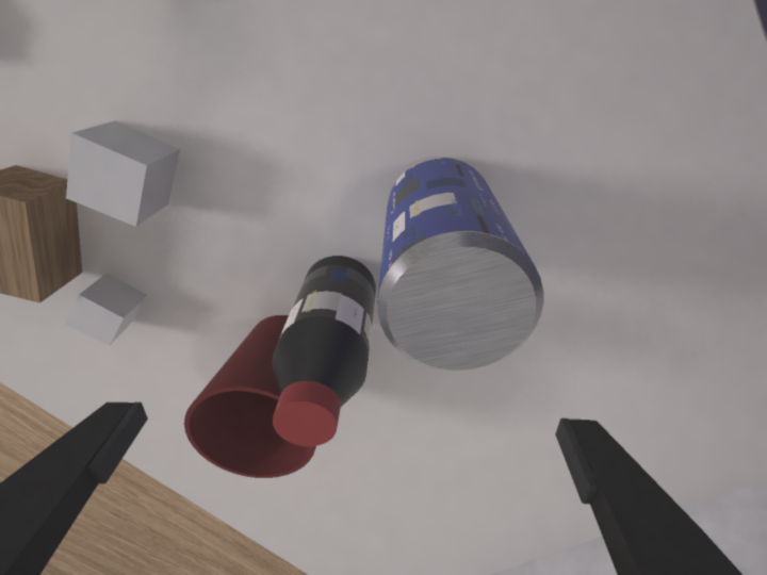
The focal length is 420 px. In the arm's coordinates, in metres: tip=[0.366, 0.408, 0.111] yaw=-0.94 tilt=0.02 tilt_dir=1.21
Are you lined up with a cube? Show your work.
Cube: at (120, 171)
Where the gripper would land: (381, 197)
Error right in the picture: about -0.139 m
Error up in the picture: about 0.022 m
Picture right, in the arm's axes = (cos(yaw), sin(yaw)) = (cos(-0.94), sin(-0.94)) = (0.590, -0.808)
Picture up, in the arm's axes = (-sin(yaw), cos(yaw)) = (0.808, 0.590)
Move = error right * picture right + error up * picture up = -0.139 * (0.590, -0.808) + 0.022 * (0.808, 0.590) = (-0.064, 0.125) m
Target = tip + move = (0.366, 0.408) + (-0.064, 0.125) = (0.302, 0.533) m
Length of the move = sqrt((-0.064)^2 + 0.125^2) = 0.140 m
Lined up (within 0.02 m)? 0.140 >= 0.02, so no
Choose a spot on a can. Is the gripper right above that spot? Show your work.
Can: at (454, 270)
Where the gripper would land: (381, 197)
Error right in the picture: about 0.033 m
Error up in the picture: about 0.013 m, ignoring height (the point only appears below the landing spot because of the viewpoint)
Picture right, in the arm's axes = (cos(yaw), sin(yaw)) = (cos(-0.94), sin(-0.94)) = (0.590, -0.808)
Picture up, in the arm's axes = (-sin(yaw), cos(yaw)) = (0.808, 0.590)
Move = error right * picture right + error up * picture up = 0.033 * (0.590, -0.808) + 0.013 * (0.808, 0.590) = (0.030, -0.019) m
Target = tip + move = (0.366, 0.408) + (0.030, -0.019) = (0.396, 0.389) m
Length of the move = sqrt(0.030^2 + (-0.019)^2) = 0.036 m
Lined up (within 0.02 m)? 0.036 >= 0.02, so no
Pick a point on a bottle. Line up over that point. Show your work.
Bottle: at (323, 349)
Where the gripper would land: (381, 197)
Error right in the picture: about -0.023 m
Error up in the picture: about -0.047 m
Picture right, in the arm's axes = (cos(yaw), sin(yaw)) = (cos(-0.94), sin(-0.94)) = (0.590, -0.808)
Picture up, in the arm's axes = (-sin(yaw), cos(yaw)) = (0.808, 0.590)
Move = error right * picture right + error up * picture up = -0.023 * (0.590, -0.808) + (-0.047) * (0.808, 0.590) = (-0.052, -0.009) m
Target = tip + move = (0.366, 0.408) + (-0.052, -0.009) = (0.314, 0.399) m
Length of the move = sqrt((-0.052)^2 + (-0.009)^2) = 0.053 m
Lined up already (within 0.02 m)? 0.053 >= 0.02, so no
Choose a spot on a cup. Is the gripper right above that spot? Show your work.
Cup: at (244, 415)
Where the gripper would land: (381, 197)
Error right in the picture: about -0.092 m
Error up in the picture: about -0.147 m
Picture right, in the arm's axes = (cos(yaw), sin(yaw)) = (cos(-0.94), sin(-0.94)) = (0.590, -0.808)
Picture up, in the arm's axes = (-sin(yaw), cos(yaw)) = (0.808, 0.590)
Move = error right * picture right + error up * picture up = -0.092 * (0.590, -0.808) + (-0.147) * (0.808, 0.590) = (-0.173, -0.012) m
Target = tip + move = (0.366, 0.408) + (-0.173, -0.012) = (0.193, 0.396) m
Length of the move = sqrt((-0.173)^2 + (-0.012)^2) = 0.173 m
Lined up (within 0.02 m)? 0.173 >= 0.02, so no
